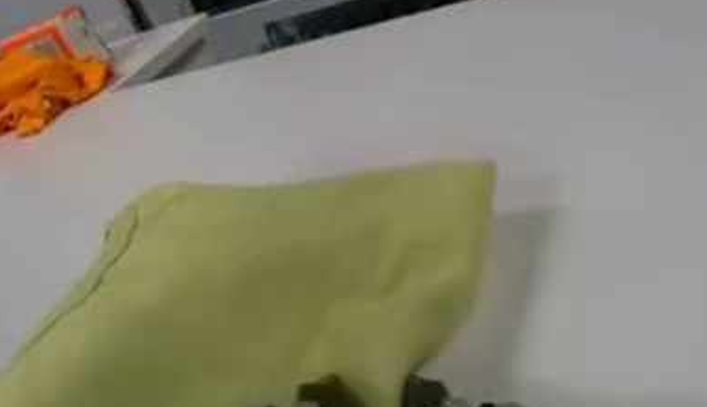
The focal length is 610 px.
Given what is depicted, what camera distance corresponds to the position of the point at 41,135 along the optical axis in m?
0.781

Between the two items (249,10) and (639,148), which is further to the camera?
(249,10)

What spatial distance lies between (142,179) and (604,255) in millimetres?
399

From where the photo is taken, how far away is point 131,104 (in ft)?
2.383

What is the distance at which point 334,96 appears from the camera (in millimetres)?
518

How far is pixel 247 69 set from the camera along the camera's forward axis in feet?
2.181

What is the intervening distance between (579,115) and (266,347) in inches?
9.04

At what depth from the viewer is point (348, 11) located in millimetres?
1393

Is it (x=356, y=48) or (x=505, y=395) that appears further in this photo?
(x=356, y=48)

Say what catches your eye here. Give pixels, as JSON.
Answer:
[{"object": "shirt", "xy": [260, 310]}]

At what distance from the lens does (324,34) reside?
1.398 metres

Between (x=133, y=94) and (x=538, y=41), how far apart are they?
1.630ft

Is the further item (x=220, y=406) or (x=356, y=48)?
(x=356, y=48)

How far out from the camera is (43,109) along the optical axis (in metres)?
0.835

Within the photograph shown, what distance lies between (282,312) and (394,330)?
0.053 meters

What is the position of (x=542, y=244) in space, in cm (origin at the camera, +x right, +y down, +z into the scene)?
(8.9, 1.9, 28.7)

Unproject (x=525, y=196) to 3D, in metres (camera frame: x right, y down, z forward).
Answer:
(0.090, -0.003, 0.320)

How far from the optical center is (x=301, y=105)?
0.531 meters
